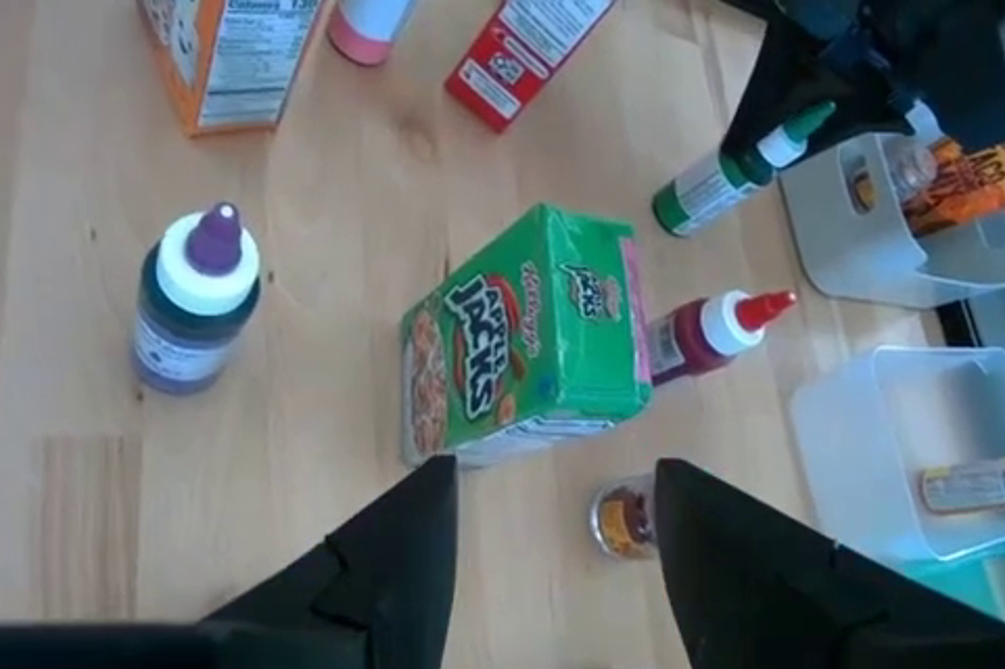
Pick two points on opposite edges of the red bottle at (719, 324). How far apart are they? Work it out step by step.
True size ≈ 3.0 cm
Edges: (710, 297), (731, 359)
Size in pixels = √((731 - 710)² + (359 - 297)²) = 65 px
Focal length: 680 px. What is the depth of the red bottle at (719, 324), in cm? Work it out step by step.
Depth = focal length × true size / size in pixels = 680 × 3.0 / 65 = 31.4 cm
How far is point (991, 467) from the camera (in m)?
0.463
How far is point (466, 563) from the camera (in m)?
0.310
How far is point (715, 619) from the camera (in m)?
0.083
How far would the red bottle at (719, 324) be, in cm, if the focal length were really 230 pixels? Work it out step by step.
Depth = focal length × true size / size in pixels = 230 × 3.0 / 65 = 10.6 cm
